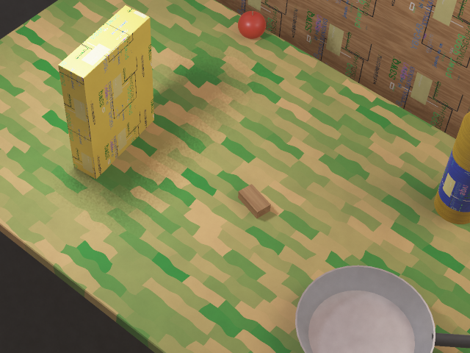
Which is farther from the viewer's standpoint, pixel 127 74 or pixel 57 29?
pixel 57 29

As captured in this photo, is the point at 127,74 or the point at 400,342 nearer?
the point at 400,342

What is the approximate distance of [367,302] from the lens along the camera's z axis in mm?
1621

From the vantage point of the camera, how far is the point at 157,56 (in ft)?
6.54

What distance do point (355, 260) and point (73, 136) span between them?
1.891 ft

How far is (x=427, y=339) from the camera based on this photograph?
1.55 meters

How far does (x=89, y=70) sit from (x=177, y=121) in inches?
13.59

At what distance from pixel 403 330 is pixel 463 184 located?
0.29 m

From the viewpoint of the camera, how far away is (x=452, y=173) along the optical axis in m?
1.66

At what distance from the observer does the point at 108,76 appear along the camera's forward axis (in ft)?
5.33

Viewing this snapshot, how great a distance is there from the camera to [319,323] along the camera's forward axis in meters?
1.59

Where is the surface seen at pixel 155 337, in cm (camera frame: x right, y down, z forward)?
(-13.8, 27.7, 156.5)

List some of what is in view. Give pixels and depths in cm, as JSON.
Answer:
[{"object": "box", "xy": [109, 90], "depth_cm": 165.2}]

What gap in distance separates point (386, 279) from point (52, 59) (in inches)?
34.40

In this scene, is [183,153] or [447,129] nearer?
[183,153]

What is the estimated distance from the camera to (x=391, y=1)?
2.10m

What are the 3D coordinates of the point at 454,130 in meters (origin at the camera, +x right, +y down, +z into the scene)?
(0.540, -0.113, 2.222)

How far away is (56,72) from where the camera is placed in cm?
194.9
